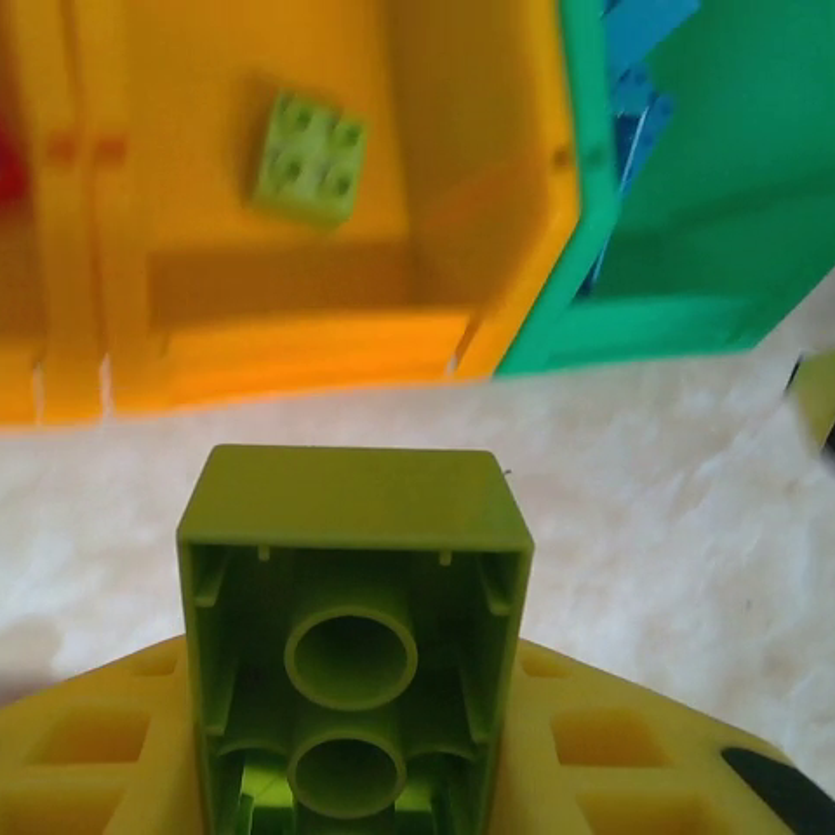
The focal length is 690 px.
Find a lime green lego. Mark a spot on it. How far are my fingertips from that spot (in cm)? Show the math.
Where the fingertips would meet: pixel (347, 673), depth ~ 9.4 cm
Lime green lego: pixel (355, 578), depth ~ 7.1 cm
Forward = object depth - fingertip depth = 7.1 - 9.4 = -2.3 cm
Right of the fingertips ~ 0.1 cm
Down from the fingertips ~ -1.8 cm
Distance = sqrt(forward**2 + right**2 + down**2) = sqrt((-2.3)**2 + 0.1**2 + (-1.8)**2) = 2.9 cm
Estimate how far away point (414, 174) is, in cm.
23.5
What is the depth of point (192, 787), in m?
0.07
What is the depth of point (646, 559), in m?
0.29
